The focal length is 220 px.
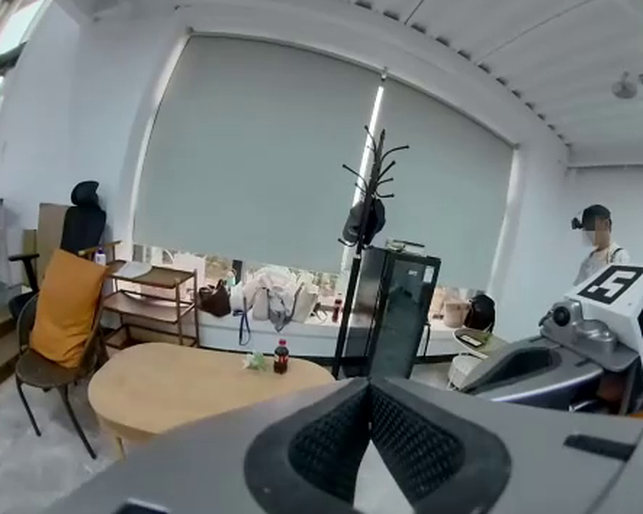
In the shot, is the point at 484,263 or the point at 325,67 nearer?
the point at 325,67

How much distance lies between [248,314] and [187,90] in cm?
183.6

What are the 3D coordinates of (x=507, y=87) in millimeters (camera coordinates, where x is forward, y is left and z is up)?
(1360, -1721, 1724)

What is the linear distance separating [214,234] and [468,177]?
91.86 inches

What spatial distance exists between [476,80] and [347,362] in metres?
2.688

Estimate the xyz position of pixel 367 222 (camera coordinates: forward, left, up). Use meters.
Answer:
(1.252, -0.268, 0.202)

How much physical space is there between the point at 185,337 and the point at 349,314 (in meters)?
1.198

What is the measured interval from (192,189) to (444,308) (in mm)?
2491

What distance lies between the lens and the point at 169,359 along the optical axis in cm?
86.0

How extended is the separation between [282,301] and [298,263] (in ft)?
1.104

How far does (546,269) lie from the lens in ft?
5.728

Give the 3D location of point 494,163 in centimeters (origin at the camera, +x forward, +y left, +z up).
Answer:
(180.1, -180.3, 104.6)

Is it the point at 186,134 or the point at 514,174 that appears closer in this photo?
the point at 186,134

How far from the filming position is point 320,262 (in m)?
1.786

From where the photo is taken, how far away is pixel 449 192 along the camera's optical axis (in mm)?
1783

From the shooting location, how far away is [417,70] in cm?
145.2

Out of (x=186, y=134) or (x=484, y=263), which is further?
(x=484, y=263)

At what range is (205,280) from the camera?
2.004 m

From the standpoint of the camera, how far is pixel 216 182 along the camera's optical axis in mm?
1602

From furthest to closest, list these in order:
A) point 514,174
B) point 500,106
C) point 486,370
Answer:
1. point 514,174
2. point 500,106
3. point 486,370

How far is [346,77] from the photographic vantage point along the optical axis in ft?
5.105

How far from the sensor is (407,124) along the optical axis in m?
1.650

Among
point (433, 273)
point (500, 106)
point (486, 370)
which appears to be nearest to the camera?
point (486, 370)
